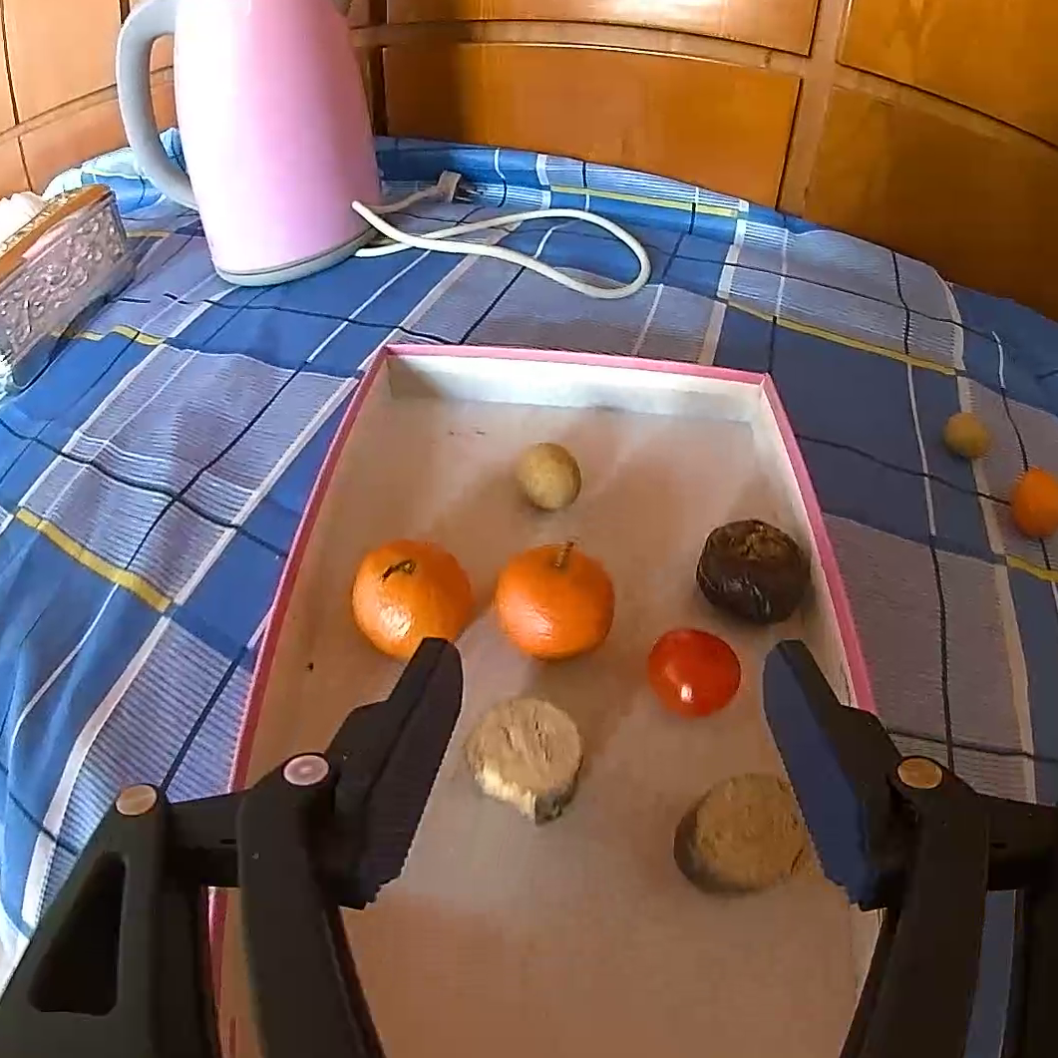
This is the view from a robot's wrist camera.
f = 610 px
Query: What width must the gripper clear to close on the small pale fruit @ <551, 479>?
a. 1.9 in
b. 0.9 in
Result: b. 0.9 in
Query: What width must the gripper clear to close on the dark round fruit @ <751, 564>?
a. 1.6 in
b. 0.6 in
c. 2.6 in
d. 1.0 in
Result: a. 1.6 in
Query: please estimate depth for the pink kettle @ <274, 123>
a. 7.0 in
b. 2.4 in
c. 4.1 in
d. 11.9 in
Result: d. 11.9 in
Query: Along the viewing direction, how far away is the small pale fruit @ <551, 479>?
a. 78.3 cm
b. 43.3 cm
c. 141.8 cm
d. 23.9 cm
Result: d. 23.9 cm
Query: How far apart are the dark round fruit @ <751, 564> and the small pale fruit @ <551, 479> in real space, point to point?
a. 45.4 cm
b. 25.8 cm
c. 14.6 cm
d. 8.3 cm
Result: d. 8.3 cm
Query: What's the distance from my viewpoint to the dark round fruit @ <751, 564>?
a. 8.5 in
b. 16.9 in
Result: a. 8.5 in
